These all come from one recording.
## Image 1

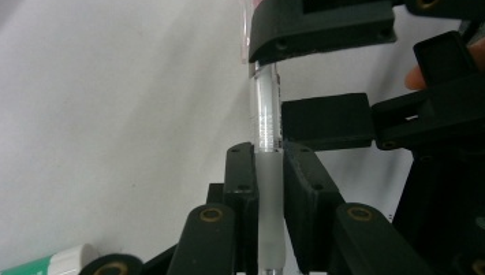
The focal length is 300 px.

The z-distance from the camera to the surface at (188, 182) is 0.168 m.
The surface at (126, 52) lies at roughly 0.181 m from the camera.
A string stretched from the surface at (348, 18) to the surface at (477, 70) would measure 0.085 m.
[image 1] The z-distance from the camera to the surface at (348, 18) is 0.079 m.
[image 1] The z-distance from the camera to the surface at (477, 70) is 0.126 m.
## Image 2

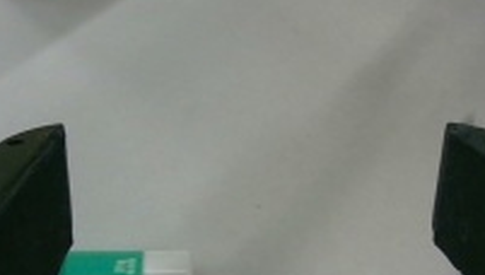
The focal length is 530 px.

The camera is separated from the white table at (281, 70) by 0.228 m.
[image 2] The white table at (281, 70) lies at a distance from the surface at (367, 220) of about 0.074 m.
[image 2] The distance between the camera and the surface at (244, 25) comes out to 0.241 m.
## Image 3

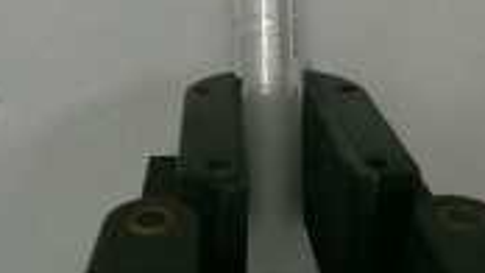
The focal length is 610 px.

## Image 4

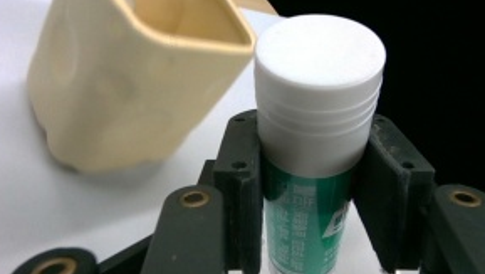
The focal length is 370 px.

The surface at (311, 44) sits 0.077 m from the camera.
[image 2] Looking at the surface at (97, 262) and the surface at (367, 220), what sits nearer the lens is the surface at (97, 262).
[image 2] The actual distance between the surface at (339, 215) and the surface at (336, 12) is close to 0.108 m.
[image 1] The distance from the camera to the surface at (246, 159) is 0.089 m.
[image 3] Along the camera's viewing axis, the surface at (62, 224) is 0.111 m out.
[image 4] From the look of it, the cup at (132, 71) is 0.163 m from the camera.
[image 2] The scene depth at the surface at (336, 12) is 0.254 m.
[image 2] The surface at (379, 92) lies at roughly 0.230 m from the camera.
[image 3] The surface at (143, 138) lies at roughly 0.113 m from the camera.
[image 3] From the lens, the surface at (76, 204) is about 0.111 m away.
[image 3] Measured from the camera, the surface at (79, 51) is 0.114 m away.
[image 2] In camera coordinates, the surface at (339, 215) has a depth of 0.194 m.
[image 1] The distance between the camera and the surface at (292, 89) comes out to 0.188 m.
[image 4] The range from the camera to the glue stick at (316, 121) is 0.075 m.
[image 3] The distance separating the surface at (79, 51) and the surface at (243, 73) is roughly 0.037 m.
